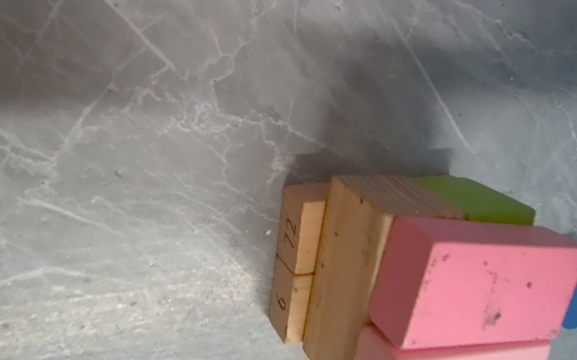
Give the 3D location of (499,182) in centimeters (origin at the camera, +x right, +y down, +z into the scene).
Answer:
(8.9, 0.0, 21.6)

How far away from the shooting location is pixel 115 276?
15.0cm

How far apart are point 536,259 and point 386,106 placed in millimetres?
66

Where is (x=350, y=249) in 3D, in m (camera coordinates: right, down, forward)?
(0.017, 0.019, 0.147)

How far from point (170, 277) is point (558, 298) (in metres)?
0.119

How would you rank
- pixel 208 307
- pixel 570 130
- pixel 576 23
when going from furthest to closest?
pixel 570 130
pixel 576 23
pixel 208 307

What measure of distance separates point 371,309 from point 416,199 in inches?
1.33

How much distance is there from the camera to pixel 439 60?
0.180 m

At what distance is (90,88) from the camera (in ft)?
0.419

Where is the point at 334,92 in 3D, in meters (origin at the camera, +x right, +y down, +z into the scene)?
(0.015, -0.029, 0.164)

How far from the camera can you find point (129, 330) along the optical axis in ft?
0.518

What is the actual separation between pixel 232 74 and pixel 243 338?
0.092 metres

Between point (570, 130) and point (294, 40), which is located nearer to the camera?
point (294, 40)

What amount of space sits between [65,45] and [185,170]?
4.9 cm

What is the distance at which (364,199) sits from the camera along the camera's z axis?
0.468 feet

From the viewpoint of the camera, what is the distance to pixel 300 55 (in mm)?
154

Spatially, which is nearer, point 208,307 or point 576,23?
point 208,307

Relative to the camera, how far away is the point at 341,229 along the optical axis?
0.495 feet

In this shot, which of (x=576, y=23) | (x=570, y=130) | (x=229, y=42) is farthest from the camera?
(x=570, y=130)

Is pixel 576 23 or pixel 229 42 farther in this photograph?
pixel 576 23

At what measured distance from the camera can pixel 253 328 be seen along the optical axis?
0.595ft

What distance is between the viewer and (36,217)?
13.3cm

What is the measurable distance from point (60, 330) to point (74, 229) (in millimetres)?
32
